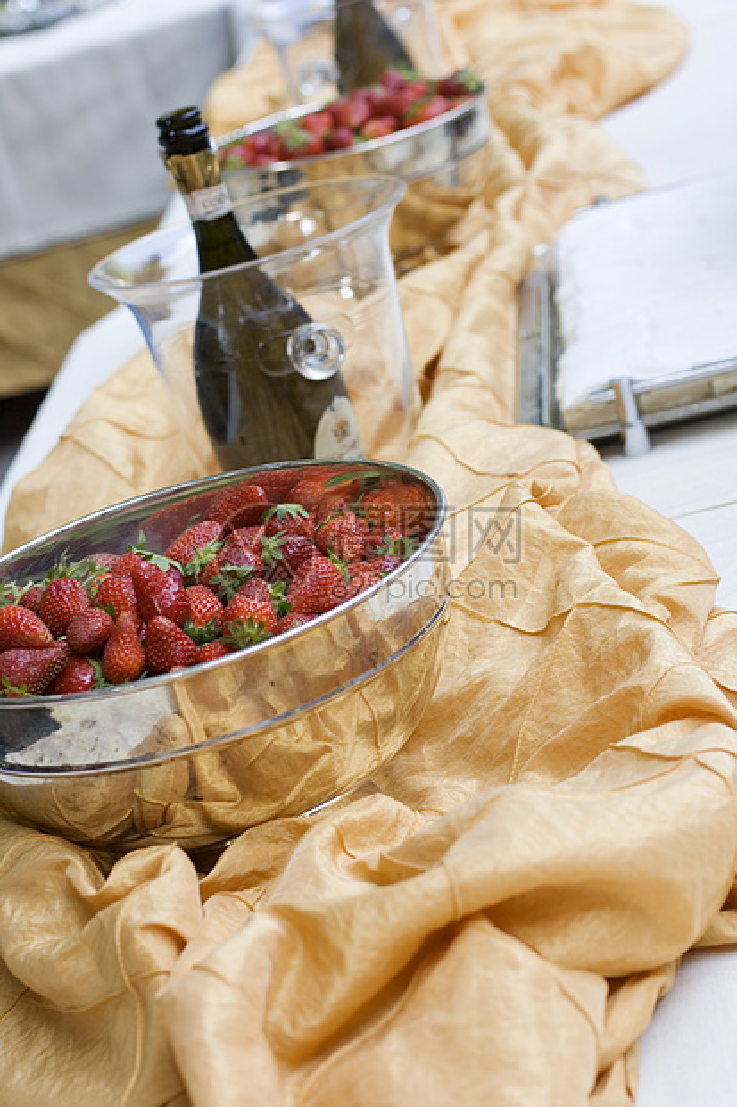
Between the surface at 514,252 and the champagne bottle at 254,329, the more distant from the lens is the surface at 514,252.
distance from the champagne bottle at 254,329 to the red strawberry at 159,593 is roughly 28.9 cm
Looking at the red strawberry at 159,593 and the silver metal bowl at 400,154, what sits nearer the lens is the red strawberry.
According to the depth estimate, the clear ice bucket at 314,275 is 121.7 cm from the camera.
